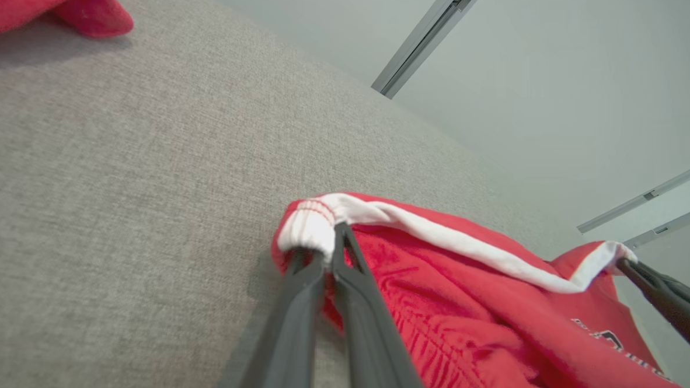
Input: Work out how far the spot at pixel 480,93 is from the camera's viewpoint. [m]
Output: 0.666 m
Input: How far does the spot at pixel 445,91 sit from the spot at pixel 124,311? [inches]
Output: 27.7 in
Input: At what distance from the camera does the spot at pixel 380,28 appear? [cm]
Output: 54.1 cm
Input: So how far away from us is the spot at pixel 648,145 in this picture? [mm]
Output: 787 mm
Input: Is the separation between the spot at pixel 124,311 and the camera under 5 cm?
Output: no
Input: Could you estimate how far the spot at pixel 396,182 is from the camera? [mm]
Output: 212 mm
